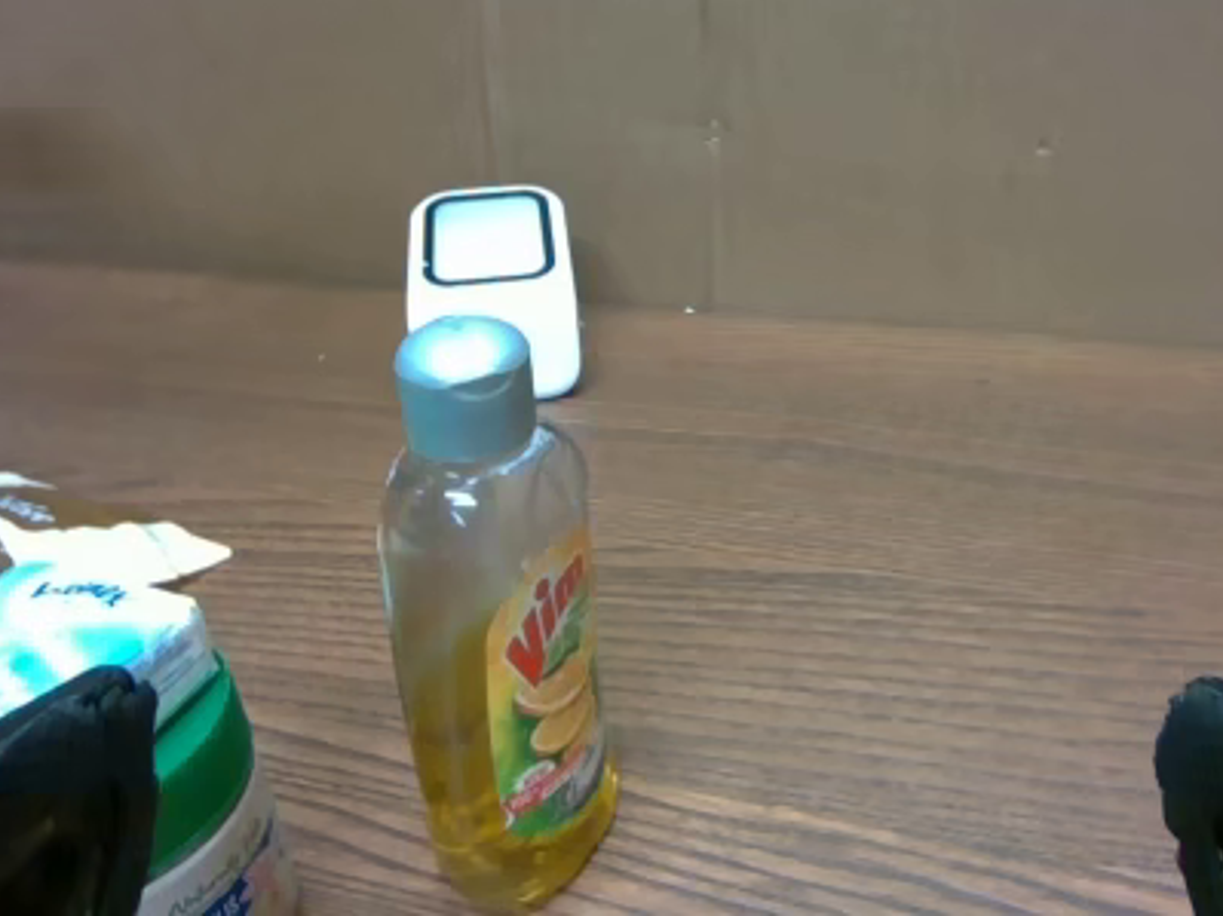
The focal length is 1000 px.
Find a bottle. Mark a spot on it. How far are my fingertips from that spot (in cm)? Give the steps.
Where the fingertips would meet: pixel (684, 724), depth: about 9.5 cm
Bottle: pixel (488, 559), depth: about 23.5 cm
Forward = object depth - fingertip depth = 23.5 - 9.5 = 14.0 cm
Right of the fingertips: about -4.7 cm
Down from the fingertips: about 1.2 cm
Straight-line distance = sqrt(forward^2 + right^2 + down^2) = sqrt(14.0^2 + (-4.7)^2 + 1.2^2) = 14.8 cm
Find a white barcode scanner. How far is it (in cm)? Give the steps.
Position in the image: (488, 231)
Opposite edges: (409, 292), (574, 292)
Size in pixels = 574 - 409 = 165 px
True size: about 8.8 cm
Distance = focal length * true size / size in pixels = 1000 * 8.8 / 165 = 53.3 cm
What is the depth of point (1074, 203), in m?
0.566
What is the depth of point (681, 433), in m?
0.515
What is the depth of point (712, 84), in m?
0.594
